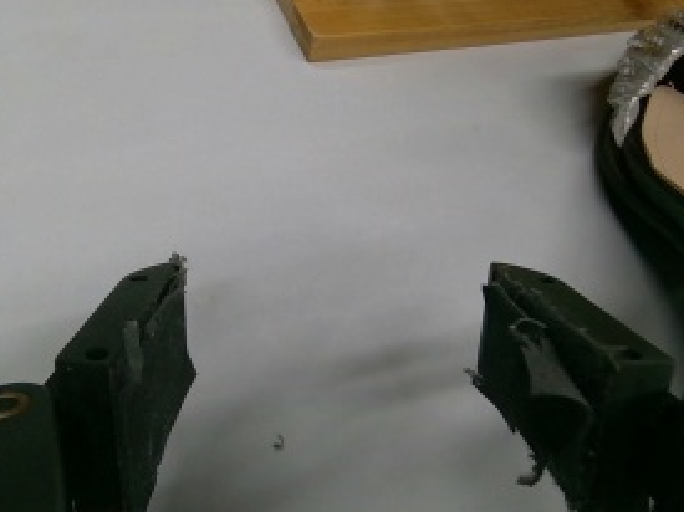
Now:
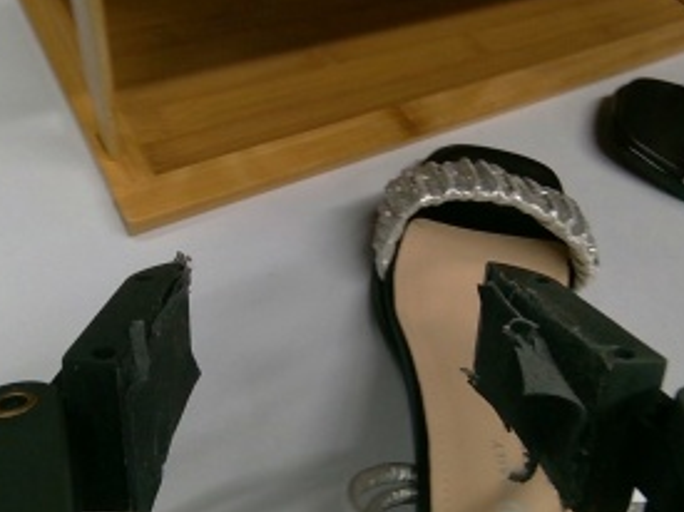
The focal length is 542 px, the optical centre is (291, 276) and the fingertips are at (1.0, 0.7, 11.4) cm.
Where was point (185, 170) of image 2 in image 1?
[378, 0]
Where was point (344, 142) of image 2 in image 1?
[560, 7]
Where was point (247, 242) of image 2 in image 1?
[446, 91]
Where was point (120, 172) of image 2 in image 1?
out of view
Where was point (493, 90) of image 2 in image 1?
out of view
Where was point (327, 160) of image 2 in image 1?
[541, 20]
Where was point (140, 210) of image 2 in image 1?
[328, 28]
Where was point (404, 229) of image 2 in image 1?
[652, 89]
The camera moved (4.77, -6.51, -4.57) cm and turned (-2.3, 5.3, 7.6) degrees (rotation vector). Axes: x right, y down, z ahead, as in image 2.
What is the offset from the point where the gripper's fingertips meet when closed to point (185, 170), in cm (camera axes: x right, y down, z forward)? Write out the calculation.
In image 1: (378, 0)
Lens distortion: small
Without the rotation = (378, 0) rotated by (2.3, -5.3, -7.6) degrees = (290, -32)
Shift in y = -32 - 170 = -202 px
Pixels from centre = -32 - 276 = -308 px
Depth = (focal length * move down - pixels from centre * move ahead) / shift = (542 * (-6.51) - (-308) * (-4.57)) / (-202) = (-3528.42 - 1407.56) / (-202) = -4935.98 / (-202) = 24.4 cm
Right of the camera = (x - centre x) * depth / focal length = (185 - 291) * 24.4 / 542 = -4.8 cm
Down from the camera = (y - centre y) * depth / focal length = (170 - 276) * 24.4 / 542 = -4.8 cm
From the fingertips = (right, down, depth) - fingertips = (-4.8, -4.8, 24.4) - (1.0, 0.7, 11.4) = (-5.8, -5.5, 13.0) cm
Between the fingers? no
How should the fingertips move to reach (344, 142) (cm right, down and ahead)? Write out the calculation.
In image 1: (560, 7)
Lens distortion: small
Without the rotation = (560, 7) rotated by (2.3, -5.3, -7.6) degrees = (467, -40)
Shift in y = -40 - 142 = -182 px
Pixels from centre = -40 - 276 = -316 px
Depth = (focal length * move down - pixels from centre * move ahead) / shift = (542 * (-6.51) - (-316) * (-4.57)) / (-182) = (-3528.42 - 1444.12) / (-182) = -4972.54 / (-182) = 27.3 cm
Right of the camera = (x - centre x) * depth / focal length = (344 - 291) * 27.3 / 542 = 2.7 cm
Down from the camera = (y - centre y) * depth / focal length = (142 - 276) * 27.3 / 542 = -6.7 cm
From the fingertips = (right, down, depth) - fingertips = (2.7, -6.7, 27.3) - (1.0, 0.7, 11.4) = (1.7, -7.4, 15.9) cm
Between the fingers? no
